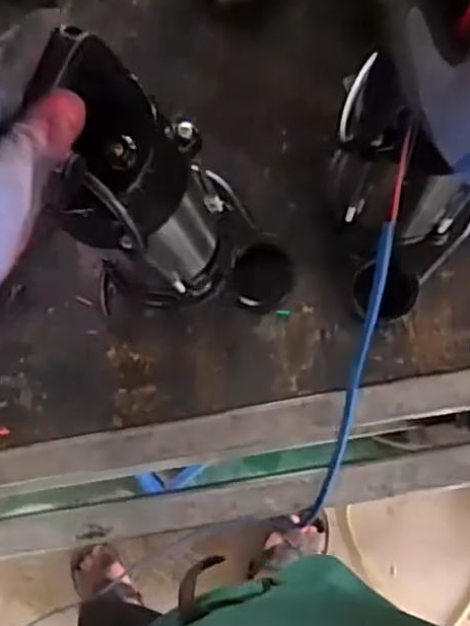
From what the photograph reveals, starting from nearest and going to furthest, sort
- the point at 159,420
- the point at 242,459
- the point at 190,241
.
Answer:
the point at 190,241 < the point at 159,420 < the point at 242,459

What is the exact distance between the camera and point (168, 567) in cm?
136.1

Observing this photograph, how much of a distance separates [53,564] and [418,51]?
128.8 cm

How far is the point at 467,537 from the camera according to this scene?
1337mm

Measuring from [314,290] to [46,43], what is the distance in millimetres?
363

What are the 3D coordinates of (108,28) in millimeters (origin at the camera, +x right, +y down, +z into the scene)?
(-122, -264, 690)

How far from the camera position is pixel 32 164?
0.32m

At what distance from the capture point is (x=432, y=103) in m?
0.35

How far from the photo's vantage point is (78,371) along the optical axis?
0.65m

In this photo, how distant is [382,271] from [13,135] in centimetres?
24.0

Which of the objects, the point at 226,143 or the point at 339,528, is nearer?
the point at 226,143

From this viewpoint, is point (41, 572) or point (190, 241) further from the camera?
point (41, 572)

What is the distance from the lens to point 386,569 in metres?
1.35

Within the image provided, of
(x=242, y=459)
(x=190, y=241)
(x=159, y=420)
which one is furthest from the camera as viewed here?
(x=242, y=459)

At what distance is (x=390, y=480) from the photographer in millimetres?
611

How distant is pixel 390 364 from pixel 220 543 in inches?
34.88

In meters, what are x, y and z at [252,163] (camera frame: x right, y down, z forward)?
(0.014, -0.136, 0.681)

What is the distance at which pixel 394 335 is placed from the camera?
2.071 feet

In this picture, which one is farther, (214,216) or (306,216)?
(306,216)

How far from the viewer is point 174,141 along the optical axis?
0.44m

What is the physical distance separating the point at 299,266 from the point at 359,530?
87.5 cm

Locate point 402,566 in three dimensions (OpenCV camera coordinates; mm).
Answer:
(329, 503, 1349)

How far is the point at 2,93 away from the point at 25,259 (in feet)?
1.13
